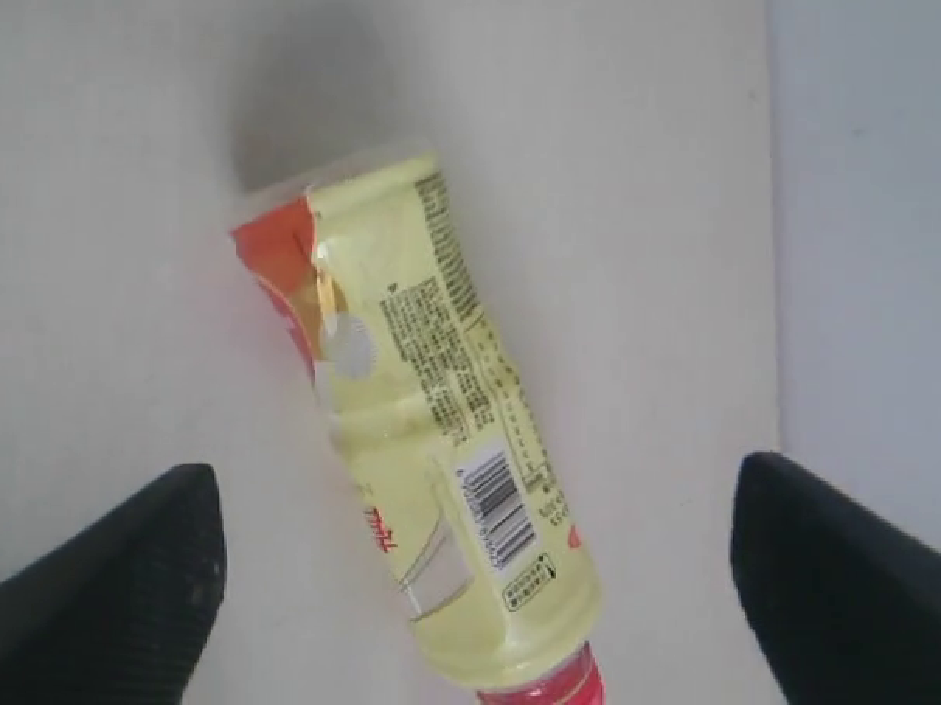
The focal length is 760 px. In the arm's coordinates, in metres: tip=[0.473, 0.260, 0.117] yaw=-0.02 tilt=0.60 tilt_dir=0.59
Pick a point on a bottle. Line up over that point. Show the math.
Bottle: pixel (426, 426)
Where the gripper would land: (240, 393)
Gap right in the picture ≈ 0.036 m
Gap up in the picture ≈ -0.003 m
Picture right, in the arm's axes = (cos(yaw), sin(yaw)) = (cos(-0.02), sin(-0.02)) = (1.000, -0.020)
Picture up, in the arm's axes = (-sin(yaw), cos(yaw)) = (0.020, 1.000)
Move = gap right * picture right + gap up * picture up = 0.036 * (1.000, -0.020) + (-0.003) * (0.020, 1.000) = (0.036, -0.004) m
Target = tip + move = (0.473, 0.260) + (0.036, -0.004) = (0.509, 0.256) m
Distance to move = sqrt(0.036^2 + (-0.004)^2) = 0.036 m
Lined up before the move (within 0.02 m)? 0.036 >= 0.02, so no
